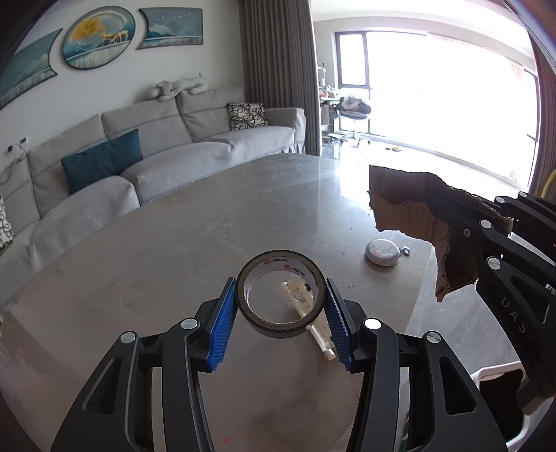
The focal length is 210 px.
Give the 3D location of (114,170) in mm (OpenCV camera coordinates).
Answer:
(-1083, -420, 1058)

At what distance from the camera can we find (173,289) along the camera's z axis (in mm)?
266

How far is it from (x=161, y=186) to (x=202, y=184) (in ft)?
2.01

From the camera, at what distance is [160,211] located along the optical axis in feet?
1.56

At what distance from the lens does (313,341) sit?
7.83 inches

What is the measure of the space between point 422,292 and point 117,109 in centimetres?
199.4

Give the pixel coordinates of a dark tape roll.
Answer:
(281, 292)

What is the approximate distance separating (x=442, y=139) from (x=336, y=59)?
2.25 metres

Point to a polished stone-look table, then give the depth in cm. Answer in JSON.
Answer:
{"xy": [174, 250], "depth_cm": 34.2}

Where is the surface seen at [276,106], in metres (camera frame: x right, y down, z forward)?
(-0.027, -1.383, 2.030)

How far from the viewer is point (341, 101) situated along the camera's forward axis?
2.71 meters

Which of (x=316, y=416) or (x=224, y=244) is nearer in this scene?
(x=316, y=416)

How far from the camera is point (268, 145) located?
5.172 feet

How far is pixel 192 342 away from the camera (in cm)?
6.8

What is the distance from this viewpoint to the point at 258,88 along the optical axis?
2.02m

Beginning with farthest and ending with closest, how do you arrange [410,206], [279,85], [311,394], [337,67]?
[337,67]
[279,85]
[311,394]
[410,206]

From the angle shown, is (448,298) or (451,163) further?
(451,163)

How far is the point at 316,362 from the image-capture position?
17.9cm

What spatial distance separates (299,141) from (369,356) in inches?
79.83
